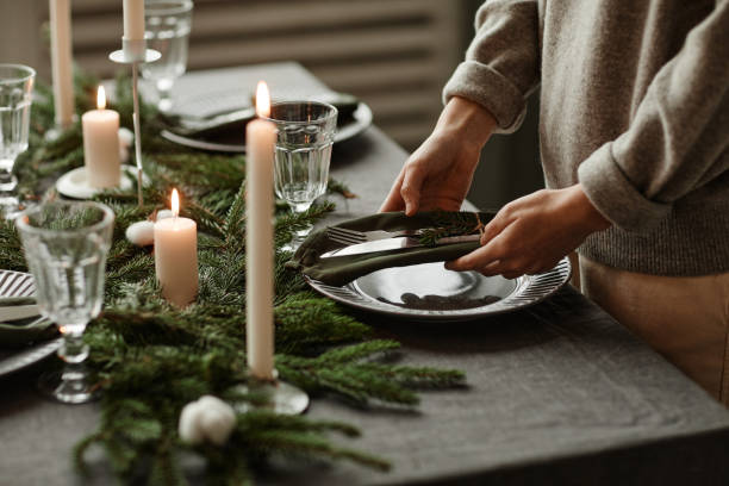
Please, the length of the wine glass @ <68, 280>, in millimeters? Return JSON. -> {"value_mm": 172}
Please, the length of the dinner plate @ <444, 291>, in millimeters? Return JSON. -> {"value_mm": 262}
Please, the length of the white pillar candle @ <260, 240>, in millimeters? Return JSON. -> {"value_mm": 243}
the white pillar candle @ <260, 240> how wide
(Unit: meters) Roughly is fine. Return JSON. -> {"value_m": 0.02}
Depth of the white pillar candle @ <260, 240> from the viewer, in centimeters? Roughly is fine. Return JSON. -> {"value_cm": 115}
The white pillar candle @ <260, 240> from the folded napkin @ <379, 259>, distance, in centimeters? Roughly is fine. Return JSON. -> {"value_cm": 29}
